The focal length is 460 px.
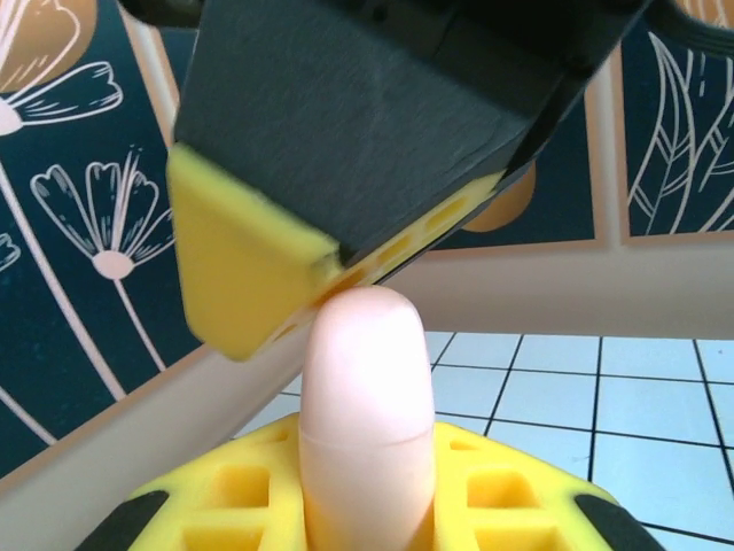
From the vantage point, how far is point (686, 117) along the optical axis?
531mm

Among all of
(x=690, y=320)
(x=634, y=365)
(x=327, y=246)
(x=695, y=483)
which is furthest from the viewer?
(x=690, y=320)

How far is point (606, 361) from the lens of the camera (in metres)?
0.541

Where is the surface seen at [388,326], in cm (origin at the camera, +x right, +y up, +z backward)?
(0.4, -0.7, -6.9)

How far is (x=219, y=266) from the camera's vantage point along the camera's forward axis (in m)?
0.075

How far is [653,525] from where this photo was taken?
337 millimetres

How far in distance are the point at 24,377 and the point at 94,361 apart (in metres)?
0.062

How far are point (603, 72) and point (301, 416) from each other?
0.633 metres

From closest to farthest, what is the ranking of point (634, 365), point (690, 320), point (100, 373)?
point (100, 373), point (634, 365), point (690, 320)

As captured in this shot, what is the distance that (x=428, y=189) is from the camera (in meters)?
0.064

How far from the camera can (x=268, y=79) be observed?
0.228 ft

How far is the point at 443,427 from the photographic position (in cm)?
8.3

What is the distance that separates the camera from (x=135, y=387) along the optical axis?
19.38 inches

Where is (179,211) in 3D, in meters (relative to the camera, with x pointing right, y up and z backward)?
(-0.030, 0.011, -0.073)

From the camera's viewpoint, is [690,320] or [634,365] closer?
[634,365]

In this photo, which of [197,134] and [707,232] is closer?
[197,134]

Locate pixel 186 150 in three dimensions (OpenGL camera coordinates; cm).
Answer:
(-2.8, 2.0, -7.0)

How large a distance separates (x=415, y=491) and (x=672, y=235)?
25.72 inches

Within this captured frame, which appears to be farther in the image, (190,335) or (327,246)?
(190,335)

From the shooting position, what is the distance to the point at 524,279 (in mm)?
691

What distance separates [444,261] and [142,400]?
480mm

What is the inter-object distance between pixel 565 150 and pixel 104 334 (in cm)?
60.1

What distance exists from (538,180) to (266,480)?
64.3 centimetres
